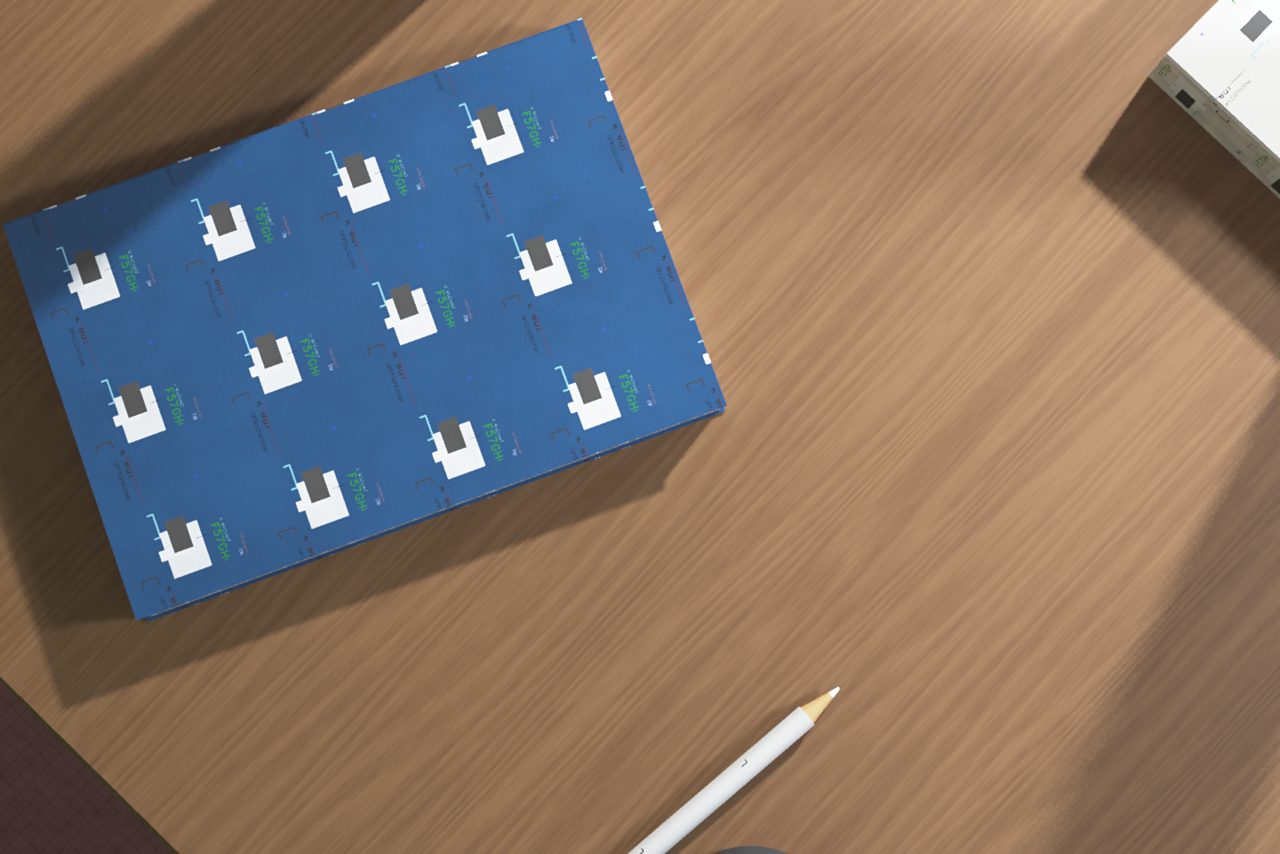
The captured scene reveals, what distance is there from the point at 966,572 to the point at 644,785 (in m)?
0.151

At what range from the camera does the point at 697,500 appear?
0.825m

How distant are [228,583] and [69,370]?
104 millimetres

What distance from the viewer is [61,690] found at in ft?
2.681

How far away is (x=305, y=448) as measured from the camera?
2.654 ft

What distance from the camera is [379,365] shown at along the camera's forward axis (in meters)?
0.813

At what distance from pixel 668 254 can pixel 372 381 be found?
0.125m

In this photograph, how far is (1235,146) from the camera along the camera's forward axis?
0.832m

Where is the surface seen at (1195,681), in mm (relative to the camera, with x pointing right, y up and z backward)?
(217, -99, -816)

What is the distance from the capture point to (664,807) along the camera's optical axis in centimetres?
81.1

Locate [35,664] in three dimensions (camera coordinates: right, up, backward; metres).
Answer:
(-0.236, -0.093, -0.818)

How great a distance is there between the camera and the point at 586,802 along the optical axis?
81.2 cm

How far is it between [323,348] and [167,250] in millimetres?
73

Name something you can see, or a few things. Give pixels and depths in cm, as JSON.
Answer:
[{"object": "book", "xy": [362, 320], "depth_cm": 81.5}]

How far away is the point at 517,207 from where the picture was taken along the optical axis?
0.820 m
